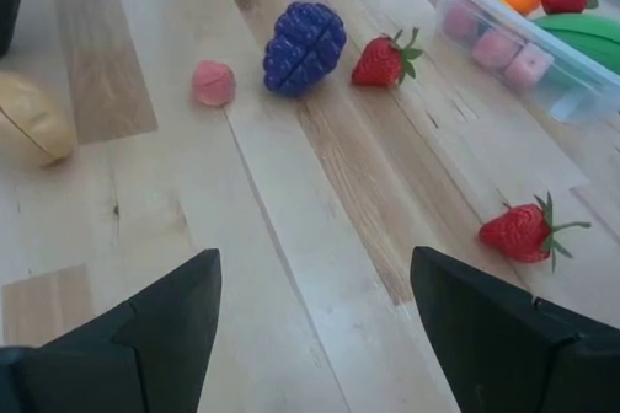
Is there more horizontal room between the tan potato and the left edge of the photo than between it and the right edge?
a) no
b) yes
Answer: a
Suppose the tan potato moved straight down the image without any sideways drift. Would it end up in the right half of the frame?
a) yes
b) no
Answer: b
